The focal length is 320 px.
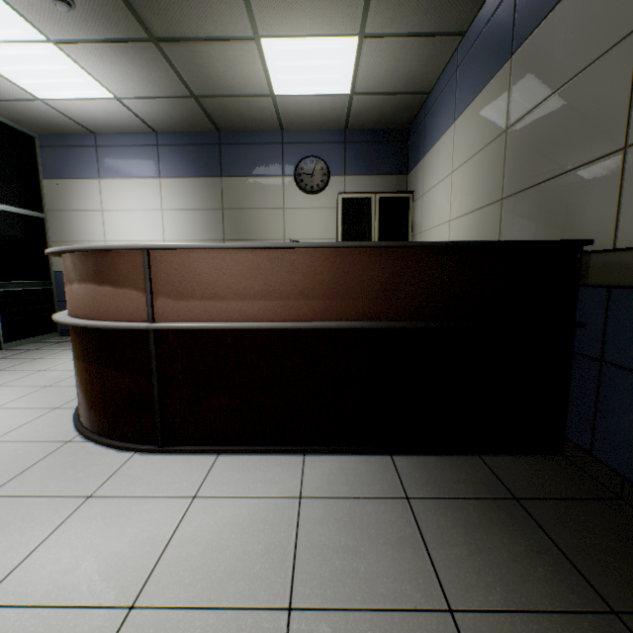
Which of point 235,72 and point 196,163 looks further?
point 196,163

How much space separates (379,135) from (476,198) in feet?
9.34

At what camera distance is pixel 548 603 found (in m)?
1.00

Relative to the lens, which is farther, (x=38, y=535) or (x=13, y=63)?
(x=13, y=63)

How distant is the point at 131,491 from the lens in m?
1.54

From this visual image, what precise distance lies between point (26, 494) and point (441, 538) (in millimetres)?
1914

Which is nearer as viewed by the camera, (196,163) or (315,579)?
(315,579)

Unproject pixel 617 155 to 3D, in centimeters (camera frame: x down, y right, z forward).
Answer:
(-76, 142, 149)

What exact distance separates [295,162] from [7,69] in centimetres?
346

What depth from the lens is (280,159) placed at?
5082mm

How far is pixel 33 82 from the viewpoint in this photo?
3.71 metres

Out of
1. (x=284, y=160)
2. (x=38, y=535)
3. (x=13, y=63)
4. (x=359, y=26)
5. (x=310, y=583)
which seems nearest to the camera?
(x=310, y=583)

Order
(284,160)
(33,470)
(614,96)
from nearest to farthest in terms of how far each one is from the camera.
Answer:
(614,96) < (33,470) < (284,160)

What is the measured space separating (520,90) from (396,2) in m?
1.37

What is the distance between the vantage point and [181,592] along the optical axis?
1045 mm

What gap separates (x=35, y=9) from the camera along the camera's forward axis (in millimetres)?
2693

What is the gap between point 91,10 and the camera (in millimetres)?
2709

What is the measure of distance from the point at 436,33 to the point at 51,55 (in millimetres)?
3880

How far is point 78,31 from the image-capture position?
2938 millimetres

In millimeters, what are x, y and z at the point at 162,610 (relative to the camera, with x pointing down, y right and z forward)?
(920, -481, 990)

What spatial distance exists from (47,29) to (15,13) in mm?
220

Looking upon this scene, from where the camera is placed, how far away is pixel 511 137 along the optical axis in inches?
91.0

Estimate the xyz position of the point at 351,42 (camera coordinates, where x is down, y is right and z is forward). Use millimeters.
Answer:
(-2688, 344, 3100)
